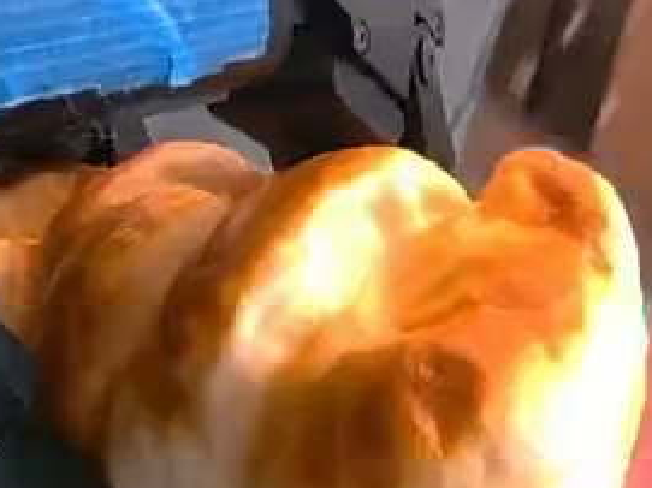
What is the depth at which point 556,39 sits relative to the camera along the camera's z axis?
9.301ft

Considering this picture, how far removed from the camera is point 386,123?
12.7 centimetres

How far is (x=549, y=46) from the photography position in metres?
2.86

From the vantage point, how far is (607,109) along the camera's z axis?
102.52 inches
